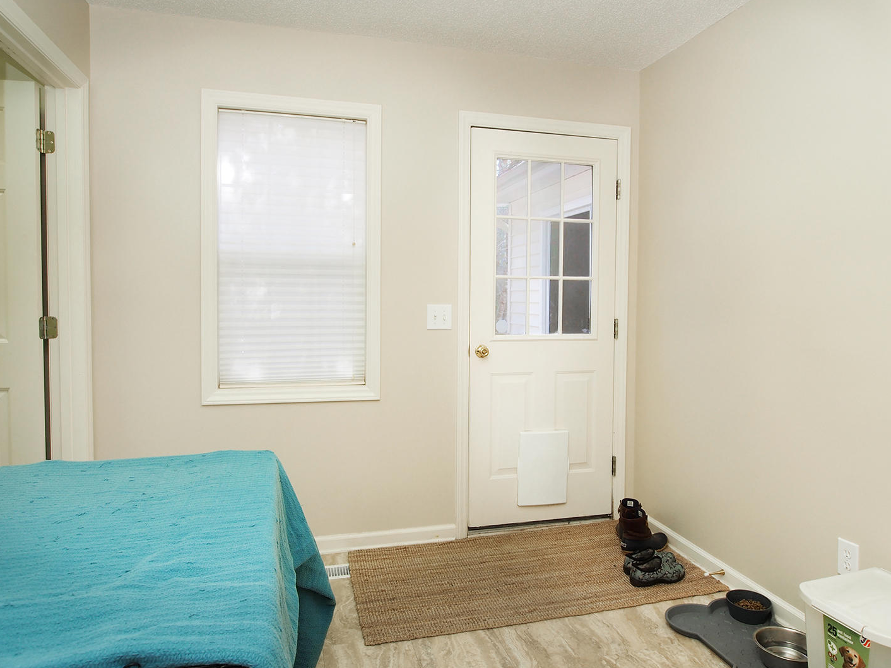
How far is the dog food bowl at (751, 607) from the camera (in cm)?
225.4
